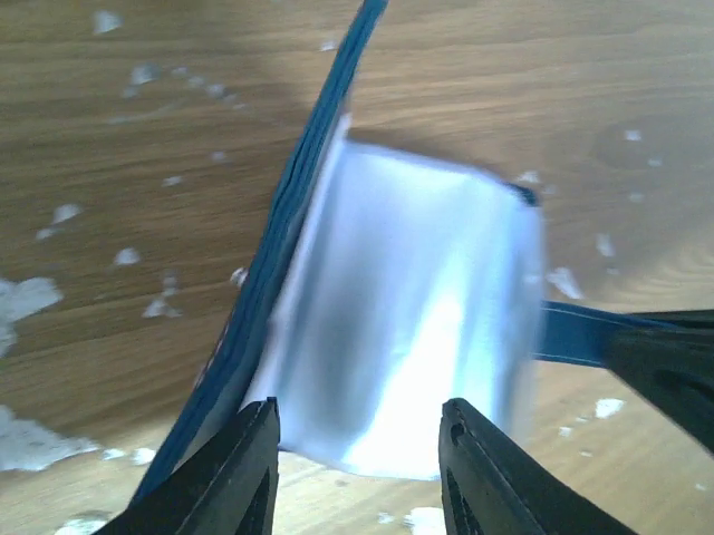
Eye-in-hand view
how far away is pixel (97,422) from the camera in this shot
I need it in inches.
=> 4.6 inches
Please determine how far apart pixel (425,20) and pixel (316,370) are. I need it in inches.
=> 5.3 inches
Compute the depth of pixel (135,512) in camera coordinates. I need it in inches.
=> 2.2 inches
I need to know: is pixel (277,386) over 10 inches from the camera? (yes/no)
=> no
